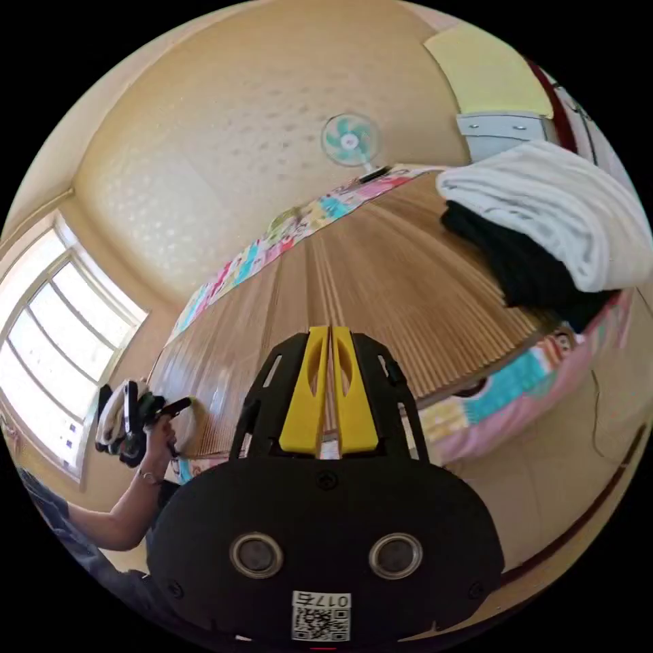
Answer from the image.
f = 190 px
Distance from camera: which is greater, the point at x=440, y=215 or the point at x=326, y=207? Tell me briefly.
Answer:
The more distant is the point at x=326, y=207.
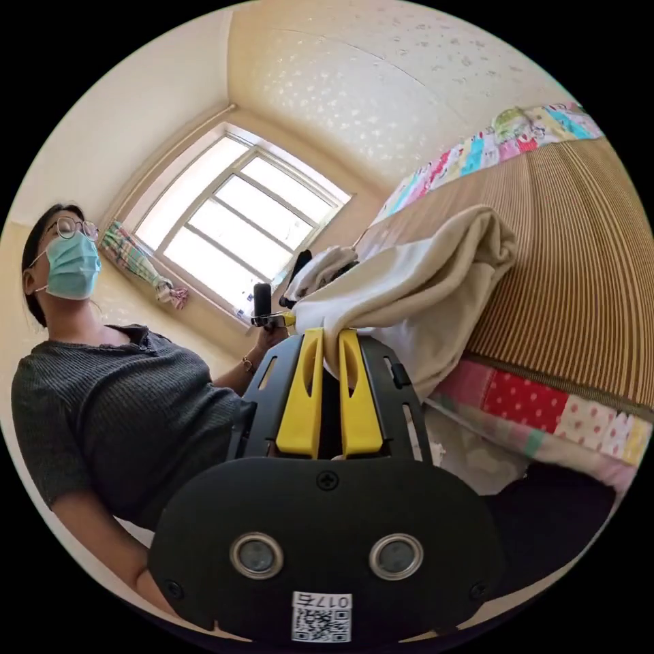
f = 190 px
Distance from camera: which is greater, the point at x=300, y=175 or the point at x=392, y=437? Tell me briefly.
Answer:
The more distant is the point at x=300, y=175.
